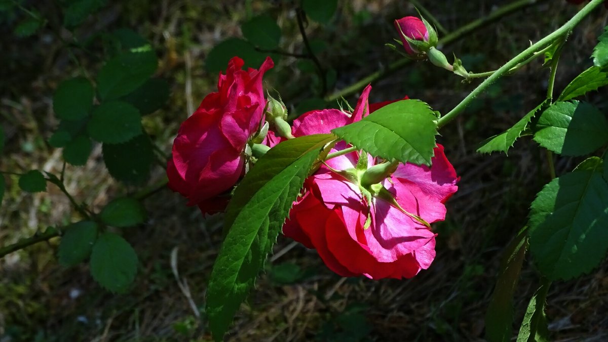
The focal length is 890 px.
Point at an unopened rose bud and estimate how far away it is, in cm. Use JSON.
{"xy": [416, 35], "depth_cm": 41.5}
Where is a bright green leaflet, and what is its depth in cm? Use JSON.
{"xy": [395, 132], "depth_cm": 35.3}
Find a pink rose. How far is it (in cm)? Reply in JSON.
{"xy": [350, 208], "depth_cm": 37.4}
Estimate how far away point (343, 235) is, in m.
0.370
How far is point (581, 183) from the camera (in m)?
0.390
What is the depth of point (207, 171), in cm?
38.1
